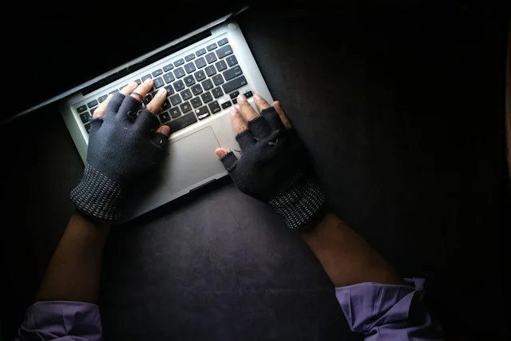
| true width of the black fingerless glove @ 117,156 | 10 cm |
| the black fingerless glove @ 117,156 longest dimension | 19 cm |
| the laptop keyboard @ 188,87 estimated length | 26 cm |
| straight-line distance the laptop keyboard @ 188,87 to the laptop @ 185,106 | 3 cm |
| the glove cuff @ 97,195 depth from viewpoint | 88 cm |
